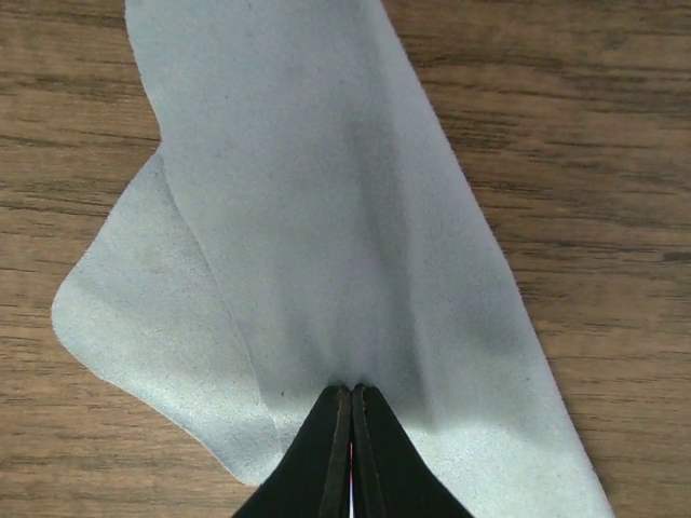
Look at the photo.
<question>Judging from the image, how far is the surface at x=338, y=55 from the surface at x=609, y=323?</question>
<answer>Taking depth into account, the surface at x=338, y=55 and the surface at x=609, y=323 are 3.0 in apart.</answer>
<question>Judging from the image, how far is the surface at x=339, y=400 from the surface at x=638, y=243?</question>
<answer>Taking depth into account, the surface at x=339, y=400 and the surface at x=638, y=243 are 2.6 in apart.</answer>
<question>Judging from the image, how far is the surface at x=459, y=92 from the surface at x=230, y=194?</question>
<answer>Taking depth into account, the surface at x=459, y=92 and the surface at x=230, y=194 are 1.7 in apart.</answer>
<question>Tell me the distance between the camera and the surface at x=609, y=323.</question>
<answer>From the lens, the surface at x=609, y=323 is about 3.4 in away.</answer>
<question>Find the distance between the surface at x=230, y=194 and the camera.</question>
<answer>The surface at x=230, y=194 sits 3.1 in from the camera.</answer>
<question>Say which is nearer to the lens: the surface at x=596, y=399 or the surface at x=338, y=55.</question>
<answer>Looking at the surface at x=596, y=399 and the surface at x=338, y=55, the camera sits closer to the surface at x=338, y=55.</answer>
<question>Give me the depth of the surface at x=638, y=243.</question>
<answer>The surface at x=638, y=243 appears at a camera distance of 3.2 in.</answer>
